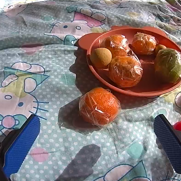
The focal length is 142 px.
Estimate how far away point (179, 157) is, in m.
0.065
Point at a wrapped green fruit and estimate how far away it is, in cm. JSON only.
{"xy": [169, 65], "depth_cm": 16.3}
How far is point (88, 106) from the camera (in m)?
0.129
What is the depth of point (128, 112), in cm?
15.7
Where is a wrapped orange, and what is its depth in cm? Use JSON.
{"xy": [99, 106], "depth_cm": 12.9}
